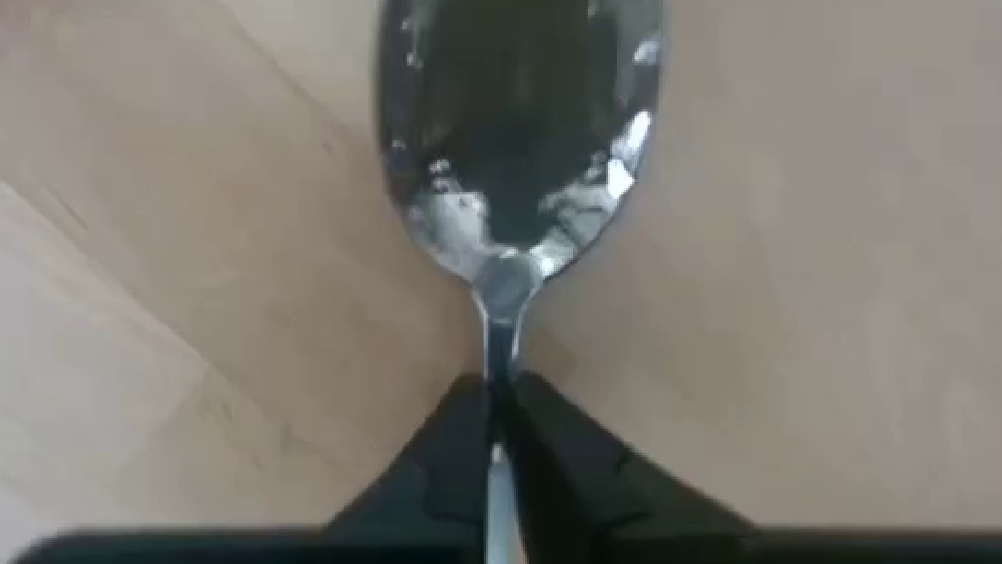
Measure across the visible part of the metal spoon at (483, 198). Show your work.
Physical size ≈ 3.5 cm
Edge pixels: (393, 198), (625, 198)
Apparent size = 625 − 393 = 232 px
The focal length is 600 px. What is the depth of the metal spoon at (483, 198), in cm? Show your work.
Distance = focal length × physical size / apparent size = 600 × 3.5 / 232 = 9.1 cm
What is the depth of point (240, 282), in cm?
10.0
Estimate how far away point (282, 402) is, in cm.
10.5
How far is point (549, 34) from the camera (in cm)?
8.4
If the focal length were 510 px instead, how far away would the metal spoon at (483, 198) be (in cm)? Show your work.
Distance = focal length × physical size / apparent size = 510 × 3.5 / 232 = 7.7 cm
